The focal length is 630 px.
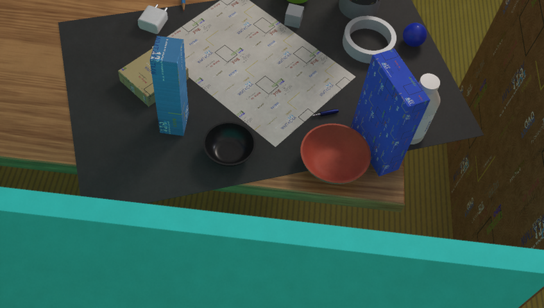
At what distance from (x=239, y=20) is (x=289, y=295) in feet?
2.307

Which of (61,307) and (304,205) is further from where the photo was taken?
(304,205)

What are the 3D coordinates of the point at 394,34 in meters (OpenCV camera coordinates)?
(0.221, -0.216, 1.137)

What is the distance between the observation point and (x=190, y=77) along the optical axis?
108.2cm

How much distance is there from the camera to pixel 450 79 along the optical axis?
1.120 m

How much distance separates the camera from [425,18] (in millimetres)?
2129

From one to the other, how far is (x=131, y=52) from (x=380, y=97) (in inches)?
17.95

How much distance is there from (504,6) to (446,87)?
51.9 centimetres

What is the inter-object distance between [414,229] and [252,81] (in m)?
0.807

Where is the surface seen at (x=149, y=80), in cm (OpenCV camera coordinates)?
(-20.2, -12.1, 103.7)

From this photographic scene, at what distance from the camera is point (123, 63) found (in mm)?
1088

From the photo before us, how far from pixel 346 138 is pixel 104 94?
1.336ft

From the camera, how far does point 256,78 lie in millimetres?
1090

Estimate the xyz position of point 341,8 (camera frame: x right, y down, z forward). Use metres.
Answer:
(0.131, -0.274, 1.187)

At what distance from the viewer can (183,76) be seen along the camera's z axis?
93.6 cm

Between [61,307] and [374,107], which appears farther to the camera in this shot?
[374,107]

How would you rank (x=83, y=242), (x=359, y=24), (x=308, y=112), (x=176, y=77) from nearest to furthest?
(x=83, y=242) < (x=176, y=77) < (x=308, y=112) < (x=359, y=24)

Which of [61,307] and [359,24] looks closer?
[61,307]

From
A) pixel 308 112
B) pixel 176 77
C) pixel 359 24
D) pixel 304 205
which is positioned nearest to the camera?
pixel 176 77

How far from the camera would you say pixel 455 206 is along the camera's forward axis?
5.583ft

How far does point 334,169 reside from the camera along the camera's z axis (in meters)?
0.996

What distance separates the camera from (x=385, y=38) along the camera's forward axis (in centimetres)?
116.2

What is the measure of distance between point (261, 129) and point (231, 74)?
0.126 metres
